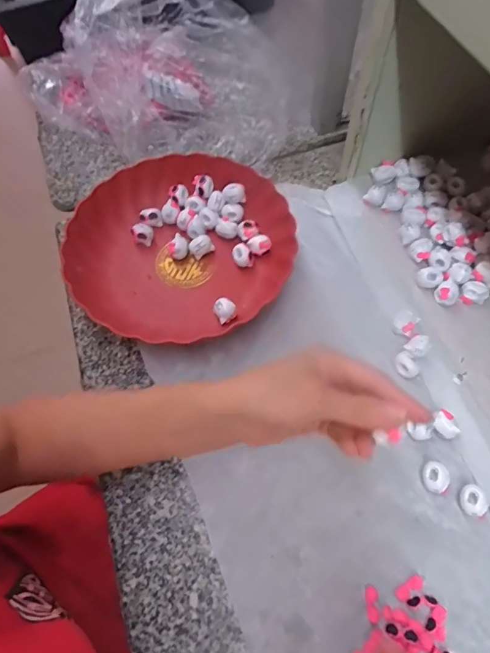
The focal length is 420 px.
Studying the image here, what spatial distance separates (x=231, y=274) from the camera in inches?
18.95

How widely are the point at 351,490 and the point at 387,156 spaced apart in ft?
1.25

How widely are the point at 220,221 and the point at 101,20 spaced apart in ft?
0.87

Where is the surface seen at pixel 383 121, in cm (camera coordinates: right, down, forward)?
(14.7, -21.8, 45.4)

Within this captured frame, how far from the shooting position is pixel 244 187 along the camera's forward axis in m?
0.50

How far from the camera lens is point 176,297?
46.7 centimetres

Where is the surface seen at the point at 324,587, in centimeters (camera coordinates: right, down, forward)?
(6.4, 21.2, 33.7)

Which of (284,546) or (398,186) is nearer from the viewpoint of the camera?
(284,546)

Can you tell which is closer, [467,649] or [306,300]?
[467,649]

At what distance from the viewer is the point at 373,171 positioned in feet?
1.66

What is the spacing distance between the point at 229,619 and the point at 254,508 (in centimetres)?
8.5

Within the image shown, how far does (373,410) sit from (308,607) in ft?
0.62

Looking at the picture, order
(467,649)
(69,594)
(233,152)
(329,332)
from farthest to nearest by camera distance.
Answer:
(233,152)
(329,332)
(69,594)
(467,649)

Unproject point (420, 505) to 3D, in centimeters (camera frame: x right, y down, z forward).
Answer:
(15.2, 15.6, 36.4)

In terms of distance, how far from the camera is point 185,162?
1.664ft

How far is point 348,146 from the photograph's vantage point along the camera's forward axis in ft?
1.55

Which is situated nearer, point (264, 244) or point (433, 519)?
point (433, 519)

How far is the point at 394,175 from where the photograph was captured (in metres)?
0.50

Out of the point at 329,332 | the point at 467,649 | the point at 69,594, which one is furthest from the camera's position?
the point at 329,332

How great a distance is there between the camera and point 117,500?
1.221 ft

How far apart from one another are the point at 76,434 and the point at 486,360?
372mm

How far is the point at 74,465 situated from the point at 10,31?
0.61 meters

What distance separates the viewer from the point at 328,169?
0.56 metres
